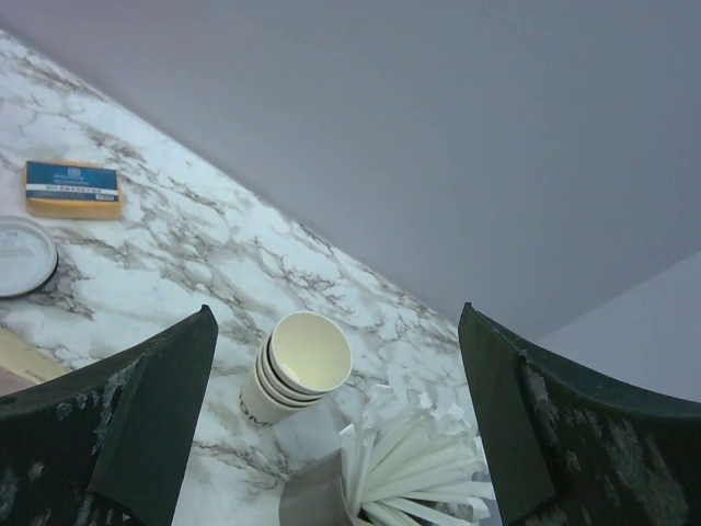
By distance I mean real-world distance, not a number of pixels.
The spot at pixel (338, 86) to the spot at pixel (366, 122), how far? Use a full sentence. The vector from the spot at pixel (338, 86) to the spot at pixel (366, 122) has a length of 6.0 cm.
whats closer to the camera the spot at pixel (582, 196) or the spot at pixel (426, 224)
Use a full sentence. Looking at the spot at pixel (582, 196) and the spot at pixel (426, 224), the camera sits closer to the spot at pixel (582, 196).
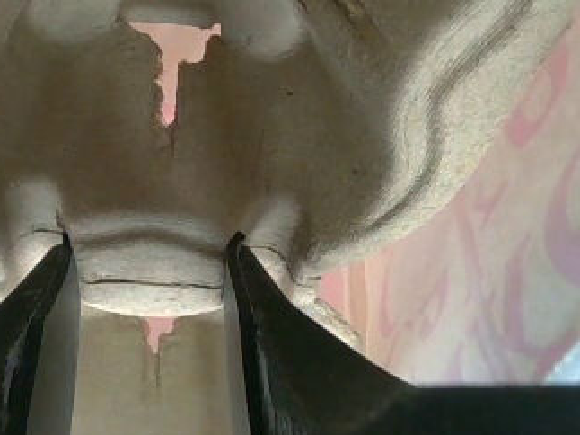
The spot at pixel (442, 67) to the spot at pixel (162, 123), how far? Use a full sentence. The vector from the spot at pixel (442, 67) to the spot at pixel (162, 123) has a length of 5.5 cm.
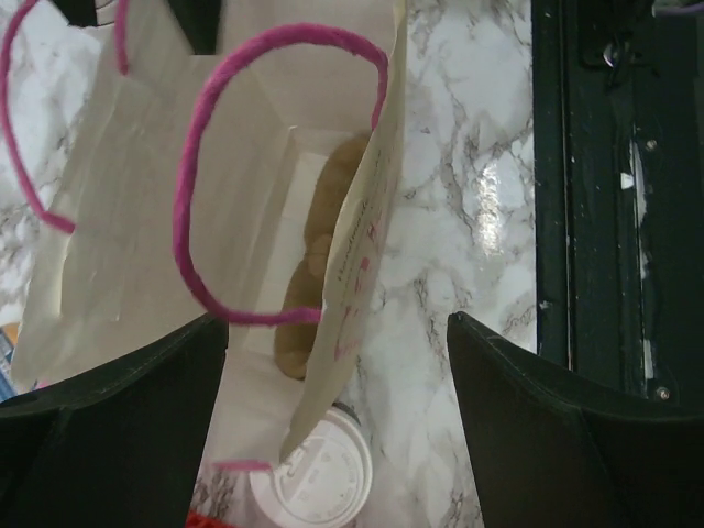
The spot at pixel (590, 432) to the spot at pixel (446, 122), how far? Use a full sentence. The vector from the spot at pixel (590, 432) to the spot at pixel (446, 122) has a length of 42.4 cm.
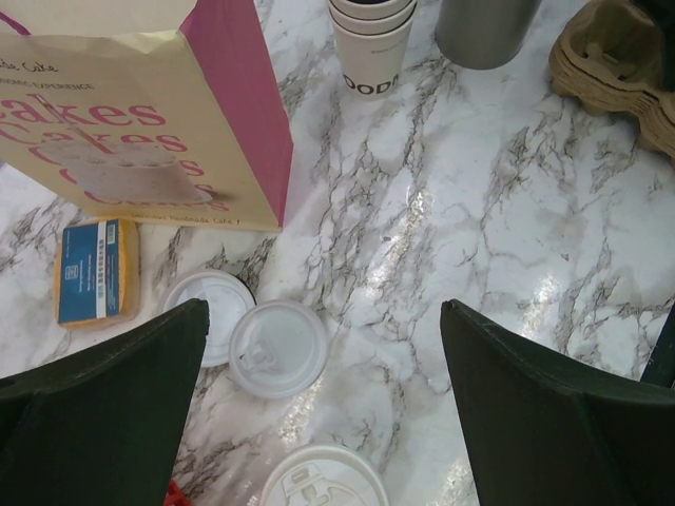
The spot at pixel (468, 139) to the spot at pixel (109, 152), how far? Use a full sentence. The vector from the spot at pixel (468, 139) to the spot at pixel (109, 152) has a length of 35.8 cm.
